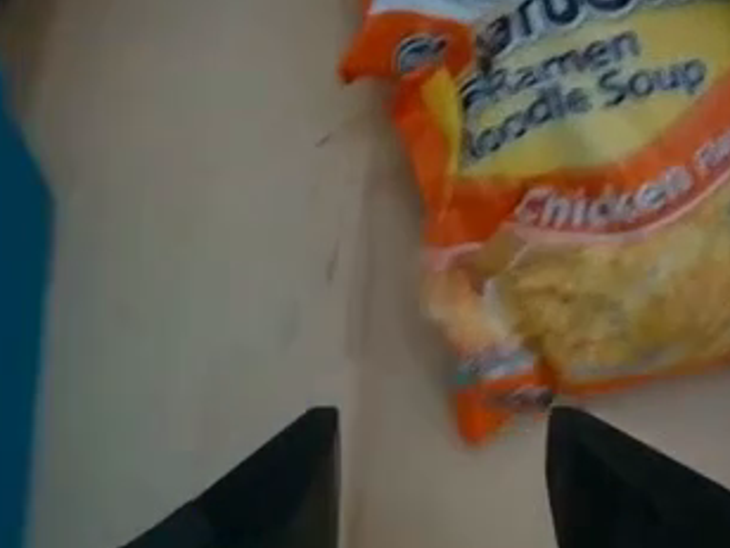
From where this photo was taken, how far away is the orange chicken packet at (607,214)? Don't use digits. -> Seven inches
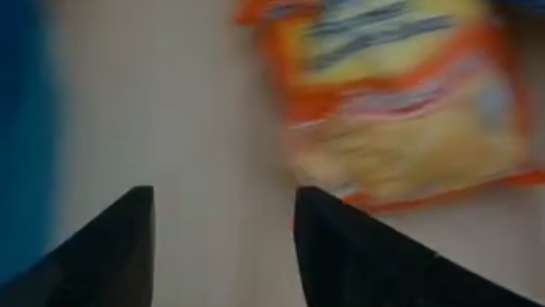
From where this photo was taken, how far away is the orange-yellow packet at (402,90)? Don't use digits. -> Nine inches
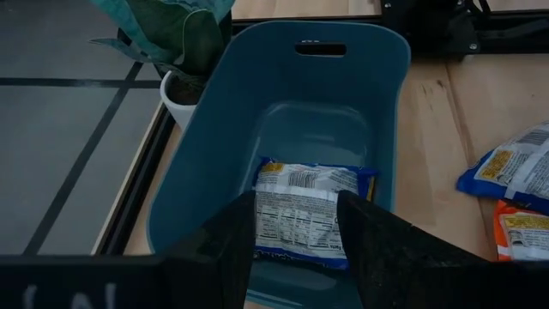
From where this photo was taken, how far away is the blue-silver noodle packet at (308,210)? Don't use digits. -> Ten inches
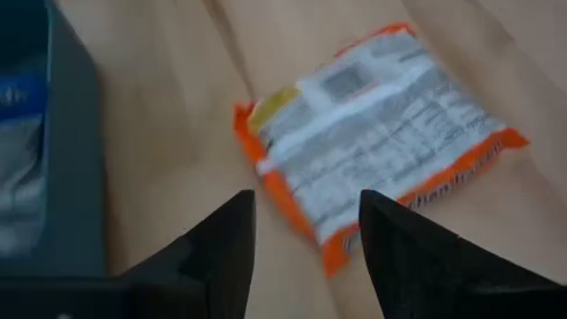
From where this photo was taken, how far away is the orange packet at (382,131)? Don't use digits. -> Eight inches
